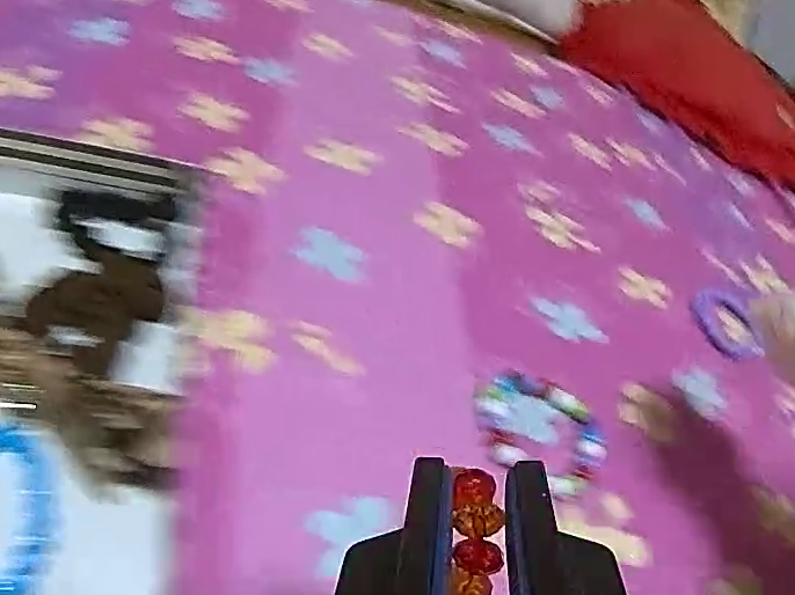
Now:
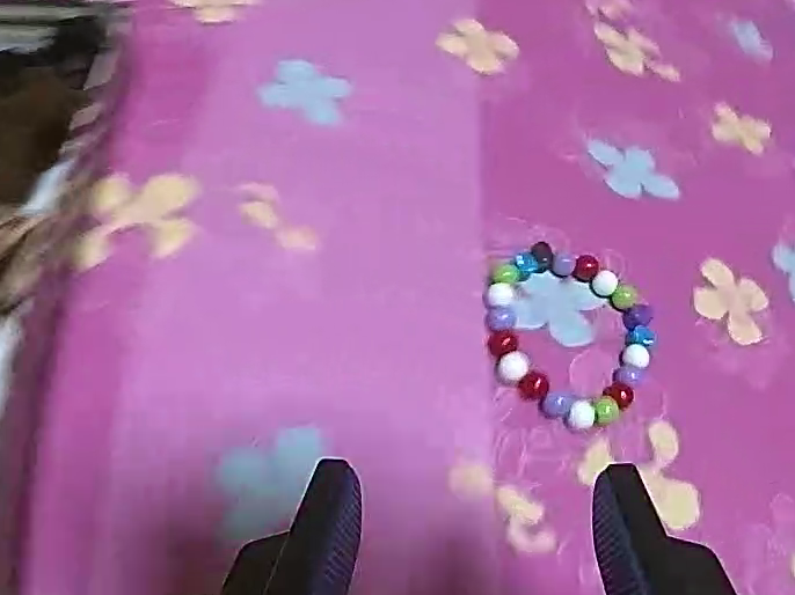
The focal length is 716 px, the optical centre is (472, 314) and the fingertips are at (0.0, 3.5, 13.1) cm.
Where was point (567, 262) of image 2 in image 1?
[531, 385]
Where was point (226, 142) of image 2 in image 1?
[277, 289]
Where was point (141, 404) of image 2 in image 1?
[250, 486]
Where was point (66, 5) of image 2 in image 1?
[130, 160]
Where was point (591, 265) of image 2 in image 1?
[549, 387]
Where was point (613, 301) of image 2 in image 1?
[567, 412]
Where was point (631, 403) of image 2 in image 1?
[589, 481]
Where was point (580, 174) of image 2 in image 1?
[532, 323]
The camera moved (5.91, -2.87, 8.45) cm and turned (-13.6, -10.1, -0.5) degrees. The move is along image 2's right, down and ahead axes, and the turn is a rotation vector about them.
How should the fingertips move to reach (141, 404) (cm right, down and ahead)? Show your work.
In image 1: (250, 486)
Lens distortion: large, but it mostly cancels out here
Without the rotation = (250, 486) rotated by (13.6, 10.1, 0.5) degrees = (386, 308)
Parallax in x = 386 − 141 = 245 px
Pixels from centre = 386 − 472 = -86 px
Depth = (focal length × move right − pixels from centre × move ahead) ÷ parallax = (716 × 5.91 − (-86) × 8.45) ÷ 245 = (4231.56 − (-726.7)) ÷ 245 = 4958.26 ÷ 245 = 20.2 cm
Right of the camera ≈ -10.1 cm
Down from the camera ≈ 2.8 cm
From the fingertips = (right, down, depth) − fingertips = (-10.1, 2.8, 20.2) − (0.0, 3.5, 13.1) = (-10.1, -0.7, 7.1) cm
Would closing now pinch that exact spot? no
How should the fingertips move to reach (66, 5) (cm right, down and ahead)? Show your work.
In image 1: (130, 160)
Lens distortion: too large to triangulate
Depth by eye ≈ 22.4 cm
Right of the camera ≈ -15.6 cm
Down from the camera ≈ -11.9 cm
From the fingertips = (right, down, depth) − fingertips = (-15.6, -11.9, 22.4) − (0.0, 3.5, 13.1) = (-15.6, -15.4, 9.3) cm
Would closing now pinch that exact spot? no
